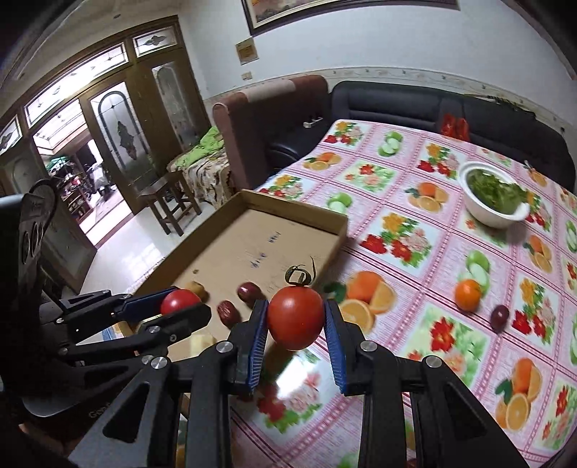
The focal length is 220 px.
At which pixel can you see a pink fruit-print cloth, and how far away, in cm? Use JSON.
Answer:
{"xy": [415, 342], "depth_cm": 19.1}

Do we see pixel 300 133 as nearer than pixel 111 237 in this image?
Yes

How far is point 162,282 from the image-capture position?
28.8 centimetres

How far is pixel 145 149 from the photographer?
7.271 feet

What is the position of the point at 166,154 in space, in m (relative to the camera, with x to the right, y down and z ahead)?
(-1.772, -1.297, 2.499)

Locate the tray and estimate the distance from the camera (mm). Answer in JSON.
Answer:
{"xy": [252, 248], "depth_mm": 322}

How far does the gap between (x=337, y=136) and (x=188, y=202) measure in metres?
1.988

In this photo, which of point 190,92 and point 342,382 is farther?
point 190,92

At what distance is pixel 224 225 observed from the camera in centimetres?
36.7

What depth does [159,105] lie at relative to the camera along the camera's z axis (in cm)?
206.1

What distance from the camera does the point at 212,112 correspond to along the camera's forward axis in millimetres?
1122

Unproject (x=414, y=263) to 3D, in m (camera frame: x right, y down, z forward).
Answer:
(0.154, 0.020, 0.257)

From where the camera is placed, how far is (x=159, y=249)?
173.2cm

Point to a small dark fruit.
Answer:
[500, 315]

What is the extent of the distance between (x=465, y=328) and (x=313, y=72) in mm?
2079

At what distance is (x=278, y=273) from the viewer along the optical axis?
0.282m

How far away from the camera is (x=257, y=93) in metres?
1.125

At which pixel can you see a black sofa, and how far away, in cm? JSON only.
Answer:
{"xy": [397, 104], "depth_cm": 108.5}

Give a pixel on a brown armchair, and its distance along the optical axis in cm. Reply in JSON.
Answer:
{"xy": [260, 119], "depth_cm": 122.2}

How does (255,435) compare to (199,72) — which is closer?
(255,435)

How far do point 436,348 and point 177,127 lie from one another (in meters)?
3.405

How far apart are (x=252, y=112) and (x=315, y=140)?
0.435 metres
